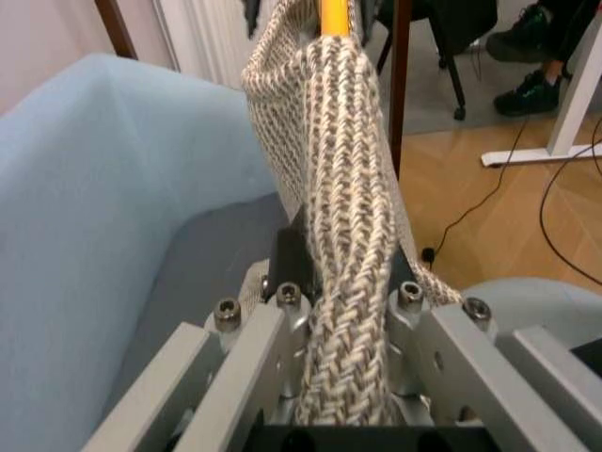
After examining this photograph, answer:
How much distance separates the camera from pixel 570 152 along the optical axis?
4.574ft

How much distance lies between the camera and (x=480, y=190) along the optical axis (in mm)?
1397

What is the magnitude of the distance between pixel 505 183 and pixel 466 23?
0.674 m

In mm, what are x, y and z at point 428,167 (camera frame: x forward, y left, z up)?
(1549, -668, 228)

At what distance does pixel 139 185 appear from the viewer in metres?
0.773

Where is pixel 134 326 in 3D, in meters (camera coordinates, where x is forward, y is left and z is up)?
(0.720, 0.388, -0.177)

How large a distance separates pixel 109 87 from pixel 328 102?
0.770 meters

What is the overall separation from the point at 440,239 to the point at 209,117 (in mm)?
1013

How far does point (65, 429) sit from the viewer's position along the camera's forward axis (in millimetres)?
543

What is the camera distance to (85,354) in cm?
59.0

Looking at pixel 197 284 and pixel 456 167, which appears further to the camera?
pixel 456 167

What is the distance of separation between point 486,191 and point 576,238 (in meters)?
0.342

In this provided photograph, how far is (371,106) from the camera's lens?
12.0 centimetres

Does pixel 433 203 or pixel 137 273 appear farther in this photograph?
pixel 433 203

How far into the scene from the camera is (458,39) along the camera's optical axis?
63.02 inches

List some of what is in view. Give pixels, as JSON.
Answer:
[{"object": "knit", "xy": [345, 245]}, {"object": "orange hanger", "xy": [331, 12]}]

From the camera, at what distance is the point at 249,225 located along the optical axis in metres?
0.809
